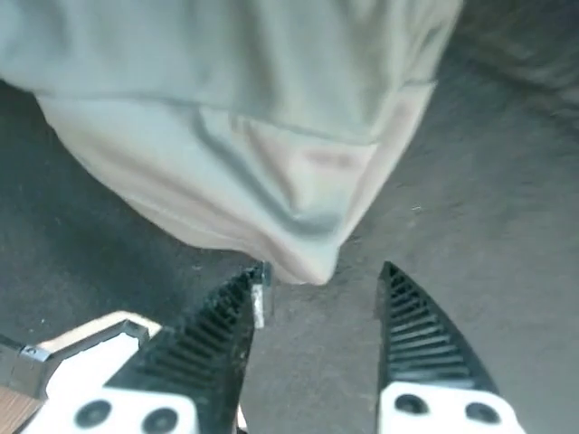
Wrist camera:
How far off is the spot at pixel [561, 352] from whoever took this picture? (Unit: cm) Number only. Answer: 23.2
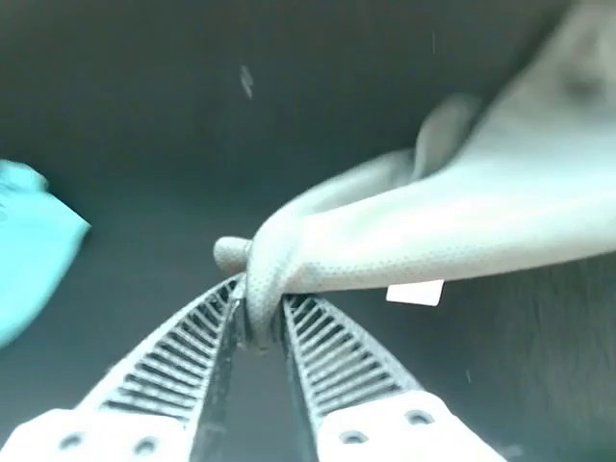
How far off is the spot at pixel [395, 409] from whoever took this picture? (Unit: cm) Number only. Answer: 7.9
